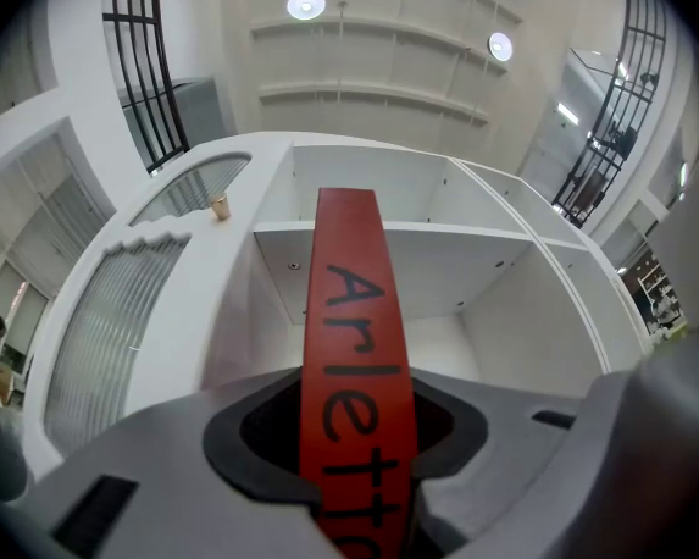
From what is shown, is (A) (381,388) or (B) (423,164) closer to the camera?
(A) (381,388)

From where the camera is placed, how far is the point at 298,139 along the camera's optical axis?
1.267m

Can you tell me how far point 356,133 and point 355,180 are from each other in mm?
4578

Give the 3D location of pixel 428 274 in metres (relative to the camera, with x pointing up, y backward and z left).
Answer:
(0.008, -0.257, -0.116)

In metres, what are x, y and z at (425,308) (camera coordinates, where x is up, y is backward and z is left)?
(-0.057, -0.350, -0.151)

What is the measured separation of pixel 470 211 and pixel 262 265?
0.416 m

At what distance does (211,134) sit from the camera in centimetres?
202.1

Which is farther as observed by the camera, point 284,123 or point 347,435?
point 284,123

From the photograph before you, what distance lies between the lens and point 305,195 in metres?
0.454

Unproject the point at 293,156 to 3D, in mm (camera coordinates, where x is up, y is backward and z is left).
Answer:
(283, -366, 128)

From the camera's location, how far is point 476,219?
334 mm

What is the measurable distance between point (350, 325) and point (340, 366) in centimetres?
1.9

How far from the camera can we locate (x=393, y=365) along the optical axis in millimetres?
76

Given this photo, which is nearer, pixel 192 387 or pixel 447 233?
pixel 192 387

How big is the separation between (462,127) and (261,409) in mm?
6075

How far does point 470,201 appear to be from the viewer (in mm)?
346

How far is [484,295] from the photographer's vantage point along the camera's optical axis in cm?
32.1

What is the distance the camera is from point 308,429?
0.060m

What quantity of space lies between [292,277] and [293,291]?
0.033 m

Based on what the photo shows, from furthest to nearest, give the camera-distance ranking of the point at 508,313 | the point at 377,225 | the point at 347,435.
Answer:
the point at 508,313, the point at 377,225, the point at 347,435

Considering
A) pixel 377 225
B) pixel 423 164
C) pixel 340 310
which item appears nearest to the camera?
pixel 340 310

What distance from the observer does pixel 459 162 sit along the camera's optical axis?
382 millimetres

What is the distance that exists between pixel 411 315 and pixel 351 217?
310mm
